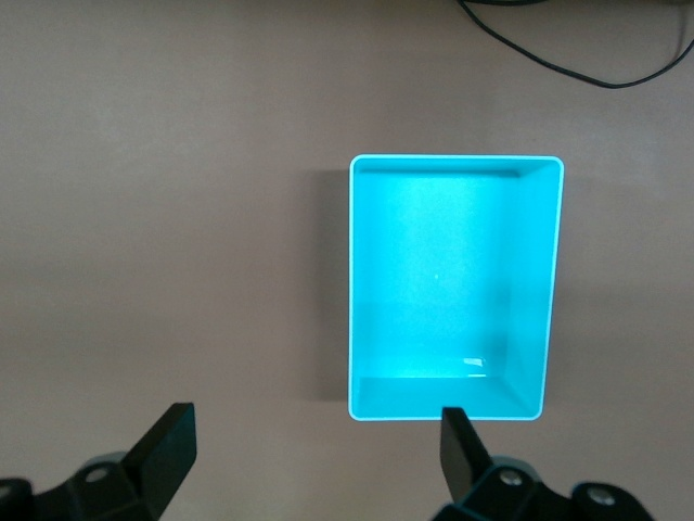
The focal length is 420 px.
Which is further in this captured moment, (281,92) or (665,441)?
(665,441)

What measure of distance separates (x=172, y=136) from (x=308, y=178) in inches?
7.43

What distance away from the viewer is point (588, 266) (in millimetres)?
587

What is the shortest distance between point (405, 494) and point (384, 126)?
55.0cm

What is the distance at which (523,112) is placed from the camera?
1.813 feet

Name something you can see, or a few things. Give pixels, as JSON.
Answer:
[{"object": "cable", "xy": [557, 68]}]

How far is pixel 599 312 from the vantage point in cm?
59.8

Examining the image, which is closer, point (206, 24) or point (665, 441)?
point (206, 24)

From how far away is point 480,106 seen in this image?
1.809ft

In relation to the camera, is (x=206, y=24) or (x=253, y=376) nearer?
(x=206, y=24)

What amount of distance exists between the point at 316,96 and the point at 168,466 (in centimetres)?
50.6

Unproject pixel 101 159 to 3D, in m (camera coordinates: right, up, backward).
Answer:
(-0.335, 0.139, -0.562)

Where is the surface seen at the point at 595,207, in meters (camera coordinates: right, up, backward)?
(0.339, 0.075, -0.574)

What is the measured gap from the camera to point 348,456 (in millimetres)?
638

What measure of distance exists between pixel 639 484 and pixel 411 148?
623 millimetres

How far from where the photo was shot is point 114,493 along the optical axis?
0.100m

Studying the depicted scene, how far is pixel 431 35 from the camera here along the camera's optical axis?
21.11 inches

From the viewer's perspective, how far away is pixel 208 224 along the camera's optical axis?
0.577m
